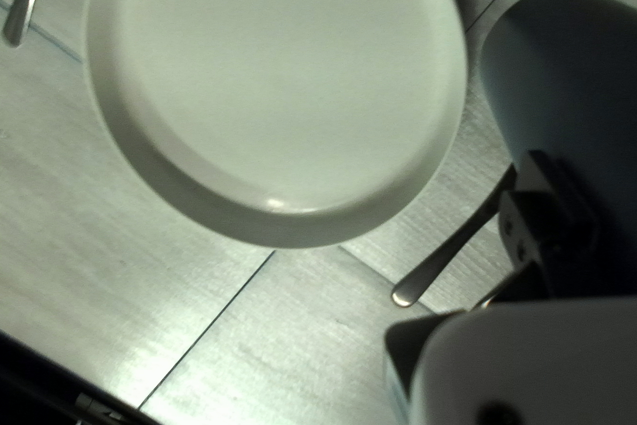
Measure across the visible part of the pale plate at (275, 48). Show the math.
Real size ≈ 24.8 cm
Edges: (94, 93), (464, 93)
Apparent size = 464 − 94 = 370 px
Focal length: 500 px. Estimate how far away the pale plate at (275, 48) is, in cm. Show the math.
Distance from the camera = focal length × real size / apparent size = 500 × 24.8 / 370 = 33.5 cm
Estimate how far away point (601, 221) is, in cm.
10.6
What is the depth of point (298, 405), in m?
0.498
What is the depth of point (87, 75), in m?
0.333
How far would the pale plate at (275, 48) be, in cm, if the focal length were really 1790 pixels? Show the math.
Distance from the camera = focal length × real size / apparent size = 1790 × 24.8 / 370 = 120.0 cm
